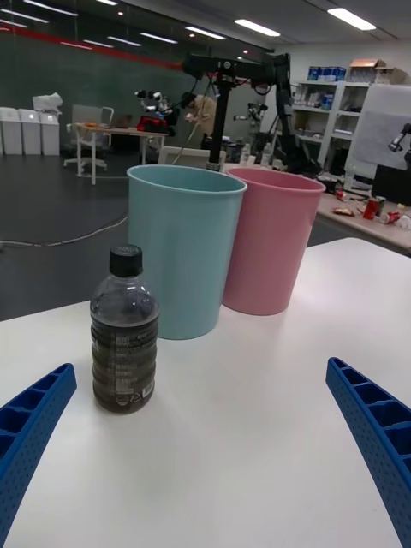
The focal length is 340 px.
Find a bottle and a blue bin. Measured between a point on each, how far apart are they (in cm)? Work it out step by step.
Bottle: pixel (124, 342), depth ≈ 32.0 cm
Blue bin: pixel (180, 249), depth ≈ 42.5 cm
Difference across the image ≈ 10.7 cm
Depth difference = 42.5 - 32.0 = 10.5 cm
Straight-line distance = √(difference across the image² + depth difference²) = √(10.7² + 10.5²) = 15.0 cm
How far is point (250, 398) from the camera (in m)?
0.405
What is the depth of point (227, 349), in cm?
49.0
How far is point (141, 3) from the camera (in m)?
5.919
